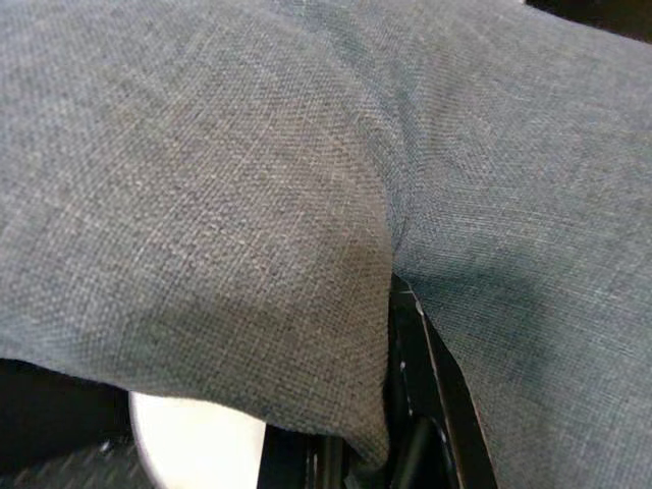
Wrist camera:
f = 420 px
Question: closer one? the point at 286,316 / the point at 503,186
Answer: point at 286,316

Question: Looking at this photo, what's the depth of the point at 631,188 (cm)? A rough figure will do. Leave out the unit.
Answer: 9

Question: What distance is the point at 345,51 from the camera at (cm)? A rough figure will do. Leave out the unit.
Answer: 9

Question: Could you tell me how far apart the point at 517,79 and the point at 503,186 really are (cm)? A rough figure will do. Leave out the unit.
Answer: 3

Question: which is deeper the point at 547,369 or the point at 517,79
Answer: point at 517,79

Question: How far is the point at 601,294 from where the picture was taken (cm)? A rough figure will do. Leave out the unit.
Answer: 9

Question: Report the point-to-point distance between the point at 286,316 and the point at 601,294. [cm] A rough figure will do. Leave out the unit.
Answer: 7

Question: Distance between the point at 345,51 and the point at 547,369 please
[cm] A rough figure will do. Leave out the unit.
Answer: 8

